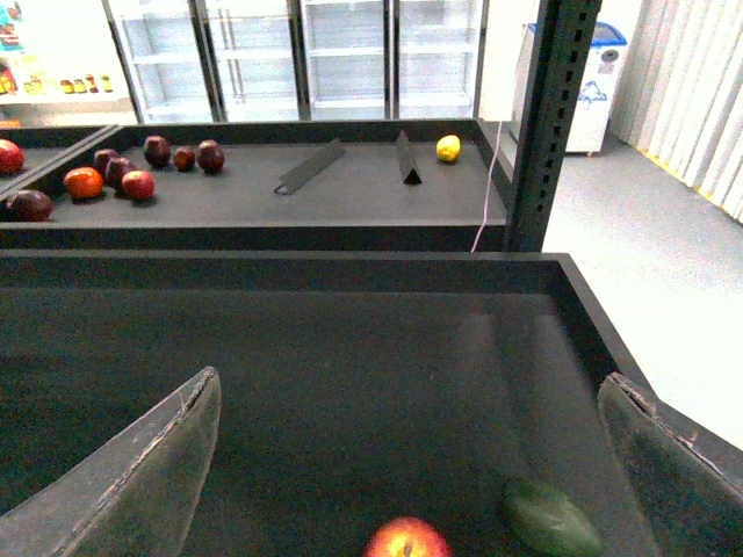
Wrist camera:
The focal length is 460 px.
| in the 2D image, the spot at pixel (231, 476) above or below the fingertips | below |
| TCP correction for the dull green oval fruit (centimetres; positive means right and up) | [+14.8, -32.8] |
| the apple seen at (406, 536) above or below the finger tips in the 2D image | below |
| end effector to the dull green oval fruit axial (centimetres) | 18.7 |
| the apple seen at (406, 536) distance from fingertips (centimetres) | 36.4 |
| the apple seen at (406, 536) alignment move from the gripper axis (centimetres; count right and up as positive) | [+2.2, -32.5] |
